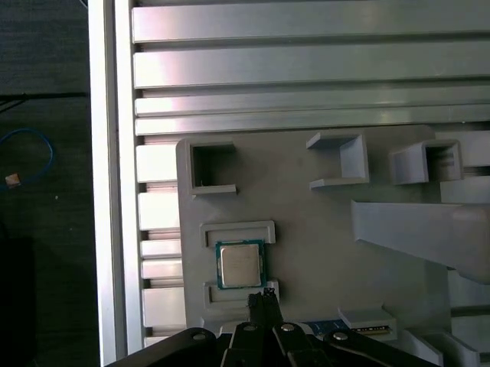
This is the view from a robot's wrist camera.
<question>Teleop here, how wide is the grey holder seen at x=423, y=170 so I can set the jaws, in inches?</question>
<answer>Best guess: 1 inch.</answer>
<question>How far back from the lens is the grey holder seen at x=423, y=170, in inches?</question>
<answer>The camera is 8 inches from the grey holder seen at x=423, y=170.</answer>
